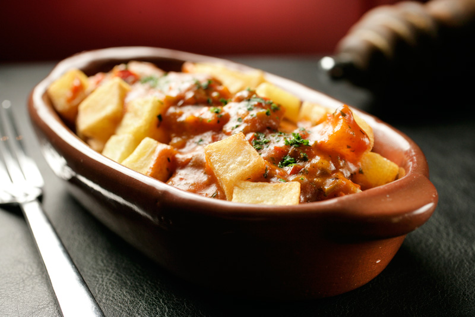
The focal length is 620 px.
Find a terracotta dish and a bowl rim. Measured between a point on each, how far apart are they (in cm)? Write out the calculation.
Terracotta dish: at (239, 228), depth ≈ 23.0 cm
Bowl rim: at (328, 210), depth ≈ 22.9 cm
Offset across the image ≈ 3.4 cm
Depth offset = 23.0 - 22.9 = 0.1 cm
Distance = sqrt(offset across the image^2 + depth offset^2) = sqrt(3.4^2 + 0.1^2) = 3.4 cm
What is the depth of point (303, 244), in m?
0.23
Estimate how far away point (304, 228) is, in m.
0.23
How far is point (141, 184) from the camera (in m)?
0.25
